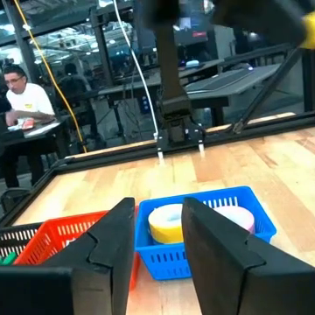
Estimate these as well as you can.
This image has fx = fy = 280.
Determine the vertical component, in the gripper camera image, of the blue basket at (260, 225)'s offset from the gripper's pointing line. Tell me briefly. About 12.5 cm down.
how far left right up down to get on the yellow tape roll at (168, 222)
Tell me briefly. 3.6 cm right and 14.1 cm down should do it.
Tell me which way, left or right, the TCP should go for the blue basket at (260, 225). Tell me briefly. Right, I think.
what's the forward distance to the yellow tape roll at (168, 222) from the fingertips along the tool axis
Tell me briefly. The yellow tape roll at (168, 222) is 21.3 cm ahead.
